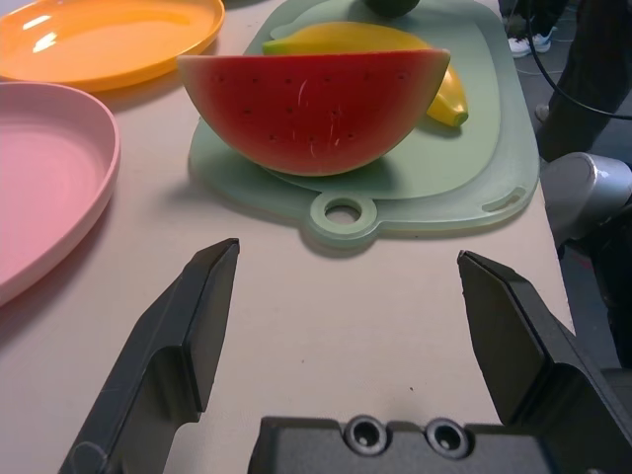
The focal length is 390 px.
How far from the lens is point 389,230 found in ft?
0.670

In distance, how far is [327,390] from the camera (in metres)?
0.154

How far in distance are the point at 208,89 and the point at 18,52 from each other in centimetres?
26.9

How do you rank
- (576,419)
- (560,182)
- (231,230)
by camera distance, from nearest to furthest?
(576,419)
(231,230)
(560,182)

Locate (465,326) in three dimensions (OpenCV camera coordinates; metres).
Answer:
(0.065, 0.038, 0.169)

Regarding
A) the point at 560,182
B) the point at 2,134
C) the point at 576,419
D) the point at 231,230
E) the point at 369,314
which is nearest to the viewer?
the point at 576,419

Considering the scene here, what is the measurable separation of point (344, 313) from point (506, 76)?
23.1cm

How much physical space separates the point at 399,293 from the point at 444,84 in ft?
0.474

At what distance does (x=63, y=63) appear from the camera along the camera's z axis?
34.2 centimetres

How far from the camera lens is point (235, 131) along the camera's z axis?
0.677 feet

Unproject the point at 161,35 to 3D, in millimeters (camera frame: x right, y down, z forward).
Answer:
(-149, -198, 374)

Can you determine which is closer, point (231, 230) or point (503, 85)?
point (231, 230)

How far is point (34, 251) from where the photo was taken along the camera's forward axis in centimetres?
20.2

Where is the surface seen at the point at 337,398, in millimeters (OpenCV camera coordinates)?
(8, 62, 152)

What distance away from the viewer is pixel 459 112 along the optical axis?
0.238m

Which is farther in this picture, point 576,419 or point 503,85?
point 503,85

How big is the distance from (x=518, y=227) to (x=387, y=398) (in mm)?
116

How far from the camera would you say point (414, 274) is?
18.8cm

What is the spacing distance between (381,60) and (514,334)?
143mm

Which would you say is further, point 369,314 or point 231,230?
point 231,230

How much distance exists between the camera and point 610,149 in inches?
55.74

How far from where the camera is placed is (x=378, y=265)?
7.56 inches

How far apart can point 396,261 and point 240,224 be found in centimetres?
8.6
